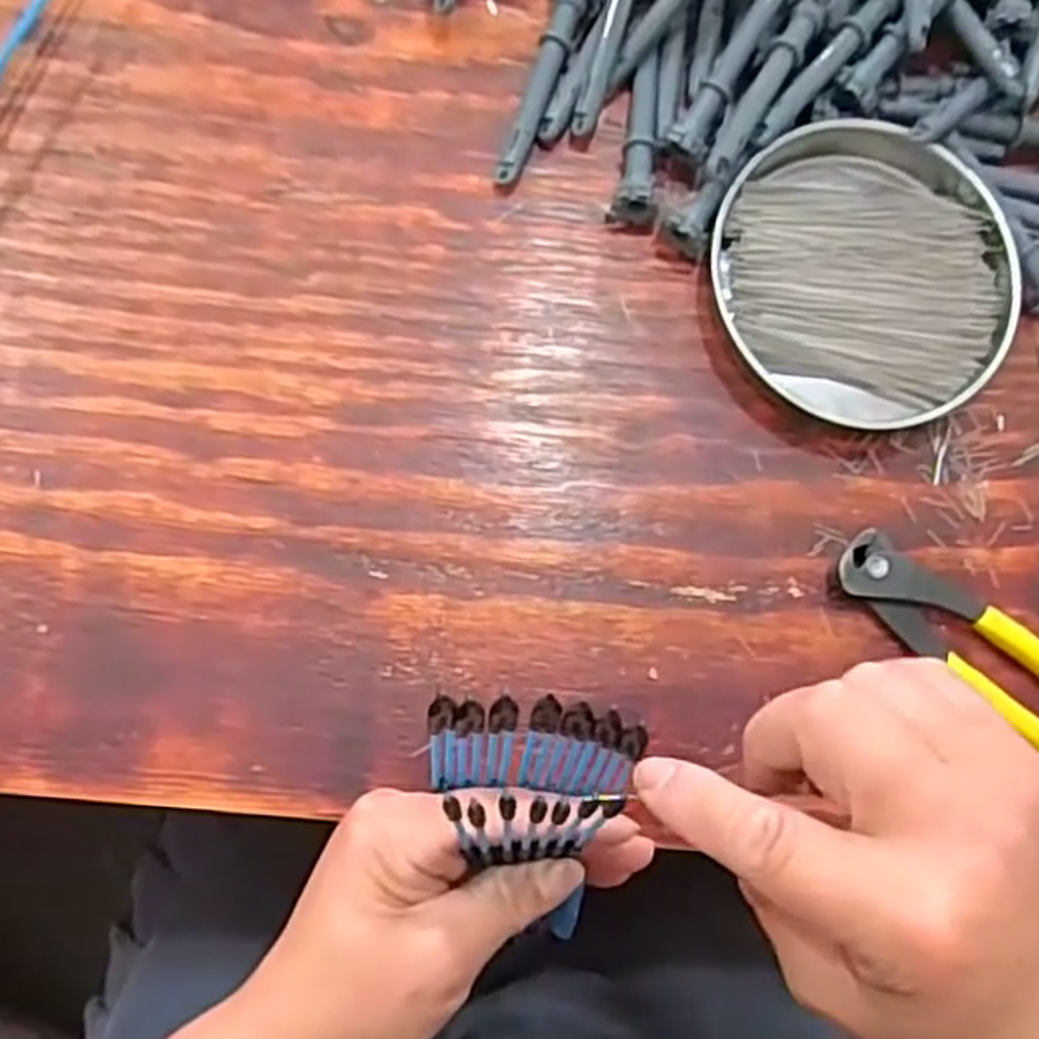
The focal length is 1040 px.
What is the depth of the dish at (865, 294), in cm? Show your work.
Edge pixels: (860, 118), (860, 431)
Real size ~ 13.5 cm
Size in pixels = 431 - 118 = 313 px
Distance from the camera = focal length * real size / size in pixels = 1040 * 13.5 / 313 = 44.9 cm
